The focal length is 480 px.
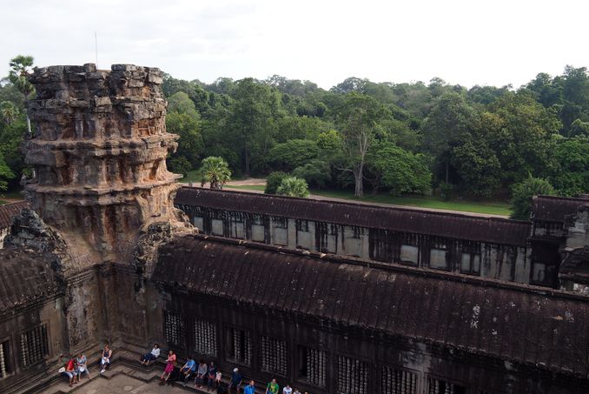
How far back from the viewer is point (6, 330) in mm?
11488

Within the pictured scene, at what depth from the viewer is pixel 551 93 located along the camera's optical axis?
218ft

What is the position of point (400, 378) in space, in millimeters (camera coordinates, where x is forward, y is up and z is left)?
(10372, -3900, -2286)

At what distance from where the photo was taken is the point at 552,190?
3233cm

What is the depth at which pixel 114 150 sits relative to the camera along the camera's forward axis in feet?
43.1

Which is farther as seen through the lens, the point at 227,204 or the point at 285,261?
the point at 227,204

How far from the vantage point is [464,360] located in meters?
9.52

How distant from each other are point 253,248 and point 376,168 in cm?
3136

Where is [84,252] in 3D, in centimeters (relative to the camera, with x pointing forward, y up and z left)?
(1346, -155, 585)

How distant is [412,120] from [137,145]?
52.0 meters

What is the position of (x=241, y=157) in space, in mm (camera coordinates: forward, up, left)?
(57780, 4658, 6368)

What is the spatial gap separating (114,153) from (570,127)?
55.5 meters

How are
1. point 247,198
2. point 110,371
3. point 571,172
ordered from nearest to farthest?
point 110,371, point 247,198, point 571,172

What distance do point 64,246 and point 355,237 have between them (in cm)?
1295

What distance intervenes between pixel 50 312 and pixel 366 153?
3424 centimetres

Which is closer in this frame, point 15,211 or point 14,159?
point 15,211

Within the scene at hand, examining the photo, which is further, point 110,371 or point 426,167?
point 426,167

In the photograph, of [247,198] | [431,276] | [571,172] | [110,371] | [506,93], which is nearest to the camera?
[431,276]

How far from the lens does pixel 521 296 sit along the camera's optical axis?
972 cm

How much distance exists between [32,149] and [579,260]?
17.6 m

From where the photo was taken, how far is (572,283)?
53.5 feet

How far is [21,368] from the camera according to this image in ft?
39.1

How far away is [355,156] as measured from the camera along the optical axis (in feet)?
143
